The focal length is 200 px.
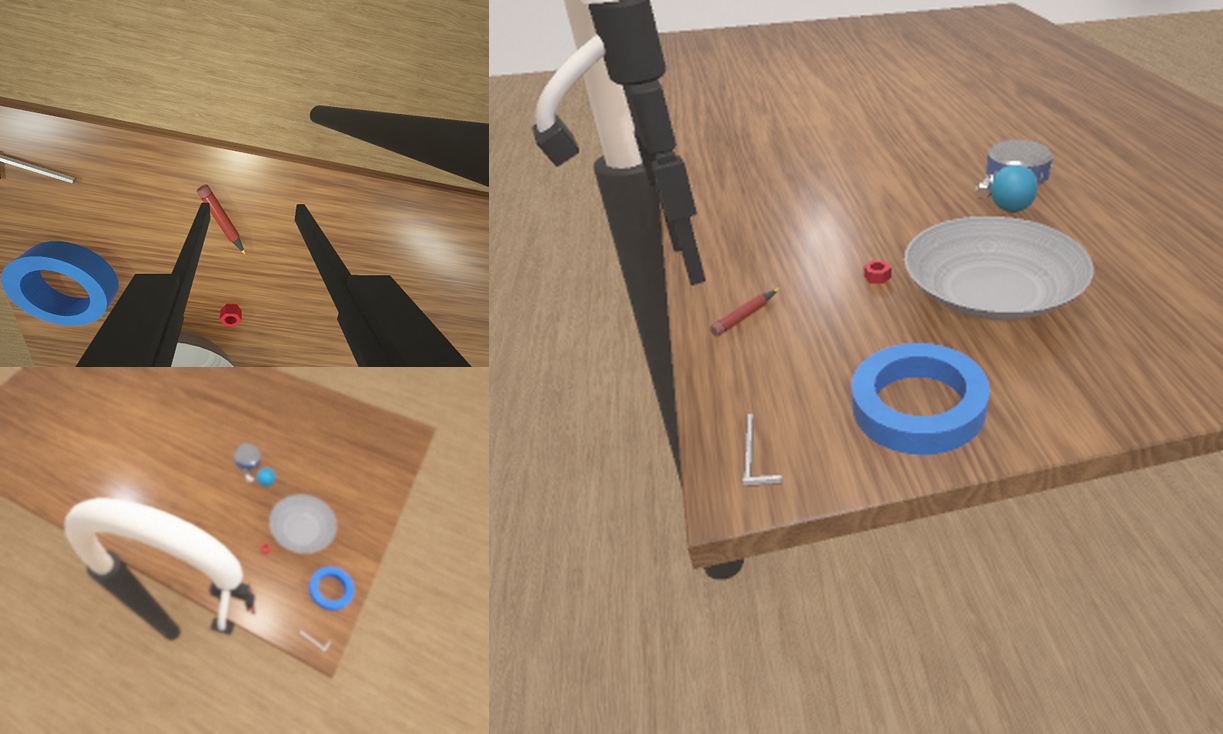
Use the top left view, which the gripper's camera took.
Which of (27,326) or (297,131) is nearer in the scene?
(27,326)

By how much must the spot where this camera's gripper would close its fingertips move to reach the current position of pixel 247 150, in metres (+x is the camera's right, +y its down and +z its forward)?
(-0.004, -0.053, 0.042)

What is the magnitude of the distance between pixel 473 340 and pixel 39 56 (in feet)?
5.58

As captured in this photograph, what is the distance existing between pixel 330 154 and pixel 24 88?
163.1 centimetres

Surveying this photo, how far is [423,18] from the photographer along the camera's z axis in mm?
891

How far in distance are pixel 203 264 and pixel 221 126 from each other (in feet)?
3.06

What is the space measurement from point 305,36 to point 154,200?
106.1cm

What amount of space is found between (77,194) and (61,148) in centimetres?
4.8

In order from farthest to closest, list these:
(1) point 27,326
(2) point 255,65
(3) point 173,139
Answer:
(2) point 255,65 > (1) point 27,326 > (3) point 173,139

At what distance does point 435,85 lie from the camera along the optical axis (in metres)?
1.00

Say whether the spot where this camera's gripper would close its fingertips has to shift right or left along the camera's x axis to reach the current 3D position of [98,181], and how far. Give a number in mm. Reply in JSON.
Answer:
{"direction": "left", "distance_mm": 152}

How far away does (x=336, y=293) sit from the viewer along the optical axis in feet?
0.28

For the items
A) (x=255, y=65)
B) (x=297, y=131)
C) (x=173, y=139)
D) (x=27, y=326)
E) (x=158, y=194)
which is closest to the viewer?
(x=173, y=139)

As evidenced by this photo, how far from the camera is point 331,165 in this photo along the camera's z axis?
0.20 m

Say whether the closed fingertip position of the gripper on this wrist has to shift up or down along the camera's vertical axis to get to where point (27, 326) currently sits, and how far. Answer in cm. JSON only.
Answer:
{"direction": "down", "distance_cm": 18.7}

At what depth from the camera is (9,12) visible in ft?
2.90

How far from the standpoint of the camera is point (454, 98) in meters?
1.02

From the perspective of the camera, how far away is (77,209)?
0.21 metres

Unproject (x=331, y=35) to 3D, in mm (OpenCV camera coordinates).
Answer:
(402, -680, 917)

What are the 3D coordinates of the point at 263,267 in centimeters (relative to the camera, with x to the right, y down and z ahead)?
(2.3, 10.3, 24.5)

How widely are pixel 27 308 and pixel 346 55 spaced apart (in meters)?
1.28

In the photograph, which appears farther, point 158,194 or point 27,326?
point 27,326

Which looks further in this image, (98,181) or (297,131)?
(297,131)

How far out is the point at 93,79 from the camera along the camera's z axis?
99.0 cm

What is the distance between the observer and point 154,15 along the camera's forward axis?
88.9 centimetres

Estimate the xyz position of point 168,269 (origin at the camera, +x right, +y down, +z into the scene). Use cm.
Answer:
(-9.4, 10.6, 24.6)

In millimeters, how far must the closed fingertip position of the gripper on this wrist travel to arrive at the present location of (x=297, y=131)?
1026
